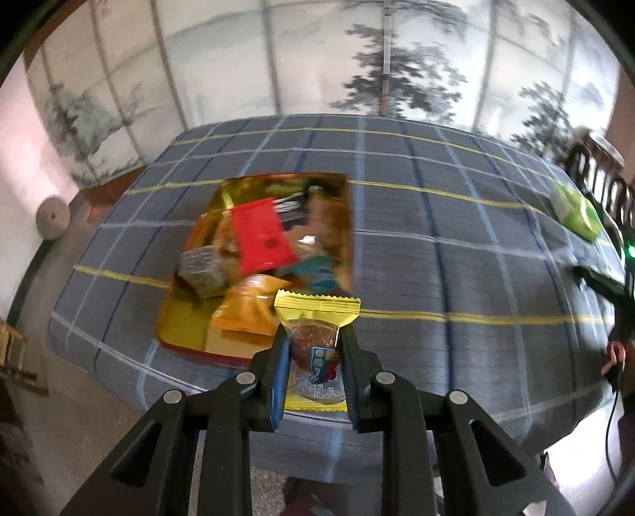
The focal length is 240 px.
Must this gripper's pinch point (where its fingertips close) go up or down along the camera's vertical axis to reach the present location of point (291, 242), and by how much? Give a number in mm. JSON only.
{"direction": "up", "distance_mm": 65}

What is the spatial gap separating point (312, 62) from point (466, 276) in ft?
3.412

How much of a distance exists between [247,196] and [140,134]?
138.8 centimetres

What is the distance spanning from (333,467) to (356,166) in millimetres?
426

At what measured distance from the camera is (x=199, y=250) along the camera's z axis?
8.63 inches

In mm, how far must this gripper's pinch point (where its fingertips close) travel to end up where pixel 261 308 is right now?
100

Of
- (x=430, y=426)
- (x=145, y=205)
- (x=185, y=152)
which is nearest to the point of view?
(x=430, y=426)

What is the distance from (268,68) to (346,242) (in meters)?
1.037

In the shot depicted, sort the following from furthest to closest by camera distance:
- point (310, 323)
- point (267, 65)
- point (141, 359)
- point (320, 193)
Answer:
point (267, 65) > point (320, 193) > point (141, 359) > point (310, 323)

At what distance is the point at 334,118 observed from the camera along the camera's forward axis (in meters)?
0.546

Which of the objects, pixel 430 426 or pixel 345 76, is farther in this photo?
pixel 345 76

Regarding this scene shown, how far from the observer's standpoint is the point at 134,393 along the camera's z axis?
0.191 m

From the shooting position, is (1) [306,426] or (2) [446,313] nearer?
(1) [306,426]

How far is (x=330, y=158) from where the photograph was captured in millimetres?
416

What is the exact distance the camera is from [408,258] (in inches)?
10.84

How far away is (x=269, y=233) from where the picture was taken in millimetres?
267

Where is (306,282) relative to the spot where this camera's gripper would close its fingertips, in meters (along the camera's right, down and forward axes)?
(-0.010, -0.022, 0.110)

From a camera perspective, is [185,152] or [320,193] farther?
[185,152]

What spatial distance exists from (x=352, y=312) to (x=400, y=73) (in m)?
1.092

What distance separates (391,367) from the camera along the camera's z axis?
0.204 meters

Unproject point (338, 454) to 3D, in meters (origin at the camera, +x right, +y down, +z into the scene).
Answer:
(0.018, 0.156, 0.162)

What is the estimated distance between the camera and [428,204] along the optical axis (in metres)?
0.330

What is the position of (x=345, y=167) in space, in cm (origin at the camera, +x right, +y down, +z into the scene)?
(5.1, -17.6, 39.5)

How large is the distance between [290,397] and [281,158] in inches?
16.80

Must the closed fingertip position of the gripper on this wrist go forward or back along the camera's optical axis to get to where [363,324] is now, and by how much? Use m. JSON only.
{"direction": "forward", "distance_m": 0.102}

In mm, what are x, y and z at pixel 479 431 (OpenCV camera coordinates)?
(47, 47, 47)

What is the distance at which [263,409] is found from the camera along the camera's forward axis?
6.5 centimetres
